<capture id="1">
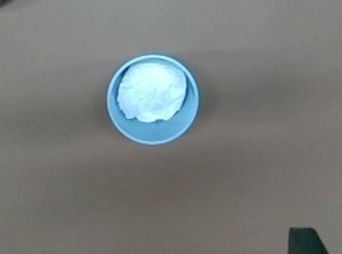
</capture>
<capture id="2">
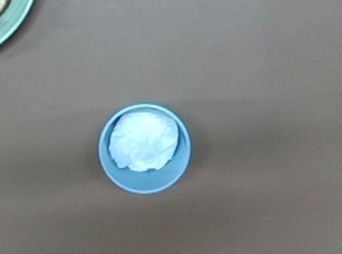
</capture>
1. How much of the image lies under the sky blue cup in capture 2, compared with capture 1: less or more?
Less
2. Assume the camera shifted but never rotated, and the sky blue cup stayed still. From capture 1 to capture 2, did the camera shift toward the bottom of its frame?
No
